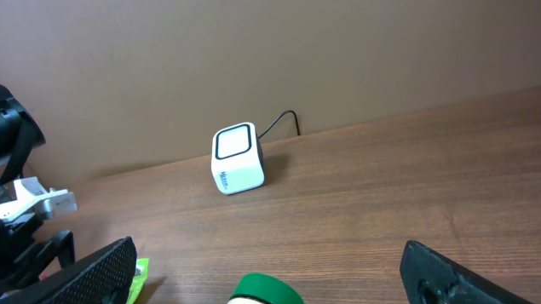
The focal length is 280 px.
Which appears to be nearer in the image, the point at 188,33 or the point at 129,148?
the point at 188,33

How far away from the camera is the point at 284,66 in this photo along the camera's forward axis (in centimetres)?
57.1

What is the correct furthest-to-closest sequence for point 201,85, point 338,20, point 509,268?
point 201,85
point 338,20
point 509,268

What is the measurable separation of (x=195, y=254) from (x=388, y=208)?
0.273 metres

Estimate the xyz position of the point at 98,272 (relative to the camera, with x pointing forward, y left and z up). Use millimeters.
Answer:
(74, 47, -33)

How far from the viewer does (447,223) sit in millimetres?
306

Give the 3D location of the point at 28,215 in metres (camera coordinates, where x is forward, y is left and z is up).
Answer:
(0.278, 0.247, -0.065)

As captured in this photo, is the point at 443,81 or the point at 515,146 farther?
the point at 443,81

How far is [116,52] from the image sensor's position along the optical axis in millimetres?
635

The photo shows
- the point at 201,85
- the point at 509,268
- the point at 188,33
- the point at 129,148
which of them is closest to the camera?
the point at 509,268

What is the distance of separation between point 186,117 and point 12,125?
0.435m

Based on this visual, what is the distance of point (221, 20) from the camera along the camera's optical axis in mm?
551

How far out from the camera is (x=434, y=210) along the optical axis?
1.074 ft

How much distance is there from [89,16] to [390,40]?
0.638 meters

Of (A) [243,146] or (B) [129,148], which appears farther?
(B) [129,148]

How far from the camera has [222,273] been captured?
34.8cm

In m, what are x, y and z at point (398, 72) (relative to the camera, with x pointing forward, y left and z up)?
(0.532, -0.246, 0.153)

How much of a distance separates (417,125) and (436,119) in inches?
1.39

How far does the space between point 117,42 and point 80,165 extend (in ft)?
1.472

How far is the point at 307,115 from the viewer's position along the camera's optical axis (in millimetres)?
615

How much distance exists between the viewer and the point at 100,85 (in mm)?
691

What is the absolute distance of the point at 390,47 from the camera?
51.3 cm

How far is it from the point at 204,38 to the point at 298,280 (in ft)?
1.633
